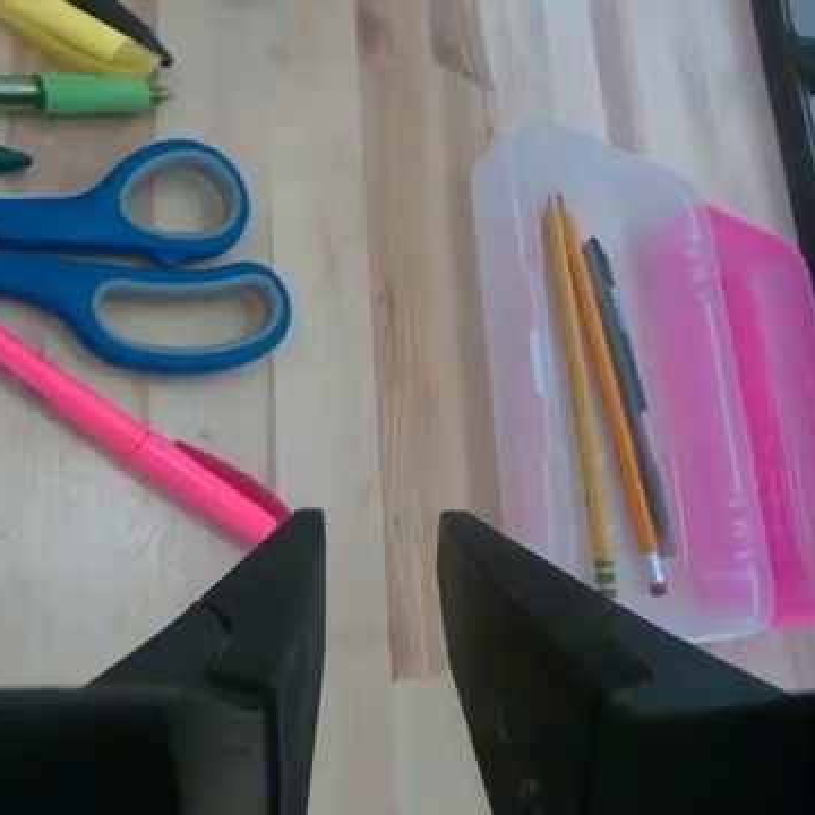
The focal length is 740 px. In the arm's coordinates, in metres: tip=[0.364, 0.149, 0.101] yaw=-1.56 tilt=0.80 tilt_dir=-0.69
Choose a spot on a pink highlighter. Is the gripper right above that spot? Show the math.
Pink highlighter: at (89, 419)
Going straight down, the gripper lands at: (118, 554)
Gap right in the picture: about -0.013 m
Gap up in the picture: about 0.035 m
Picture right, in the arm's axes = (cos(yaw), sin(yaw)) = (cos(-1.56), sin(-1.56)) = (0.011, -1.000)
Picture up, in the arm's axes = (-sin(yaw), cos(yaw)) = (1.000, 0.011)
Move = gap right * picture right + gap up * picture up = -0.013 * (0.011, -1.000) + 0.035 * (1.000, 0.011) = (0.035, 0.013) m
Goal = tip + move = (0.364, 0.149) + (0.035, 0.013) = (0.399, 0.162) m
Length of the move = sqrt(0.035^2 + 0.013^2) = 0.037 m
Lined up (within 0.02 m)? 0.037 >= 0.02, so no
